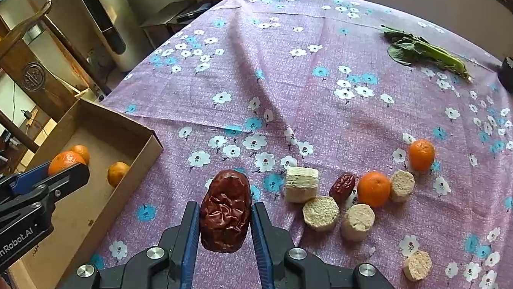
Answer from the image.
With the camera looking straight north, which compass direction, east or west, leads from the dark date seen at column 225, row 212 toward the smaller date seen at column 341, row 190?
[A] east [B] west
A
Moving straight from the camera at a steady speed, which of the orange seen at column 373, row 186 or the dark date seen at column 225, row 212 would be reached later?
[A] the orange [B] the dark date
A
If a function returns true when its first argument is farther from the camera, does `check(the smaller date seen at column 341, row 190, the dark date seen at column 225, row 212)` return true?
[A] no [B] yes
B
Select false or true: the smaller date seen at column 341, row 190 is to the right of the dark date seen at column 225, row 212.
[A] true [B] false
A
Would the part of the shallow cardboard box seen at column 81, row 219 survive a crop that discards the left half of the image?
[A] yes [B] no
B
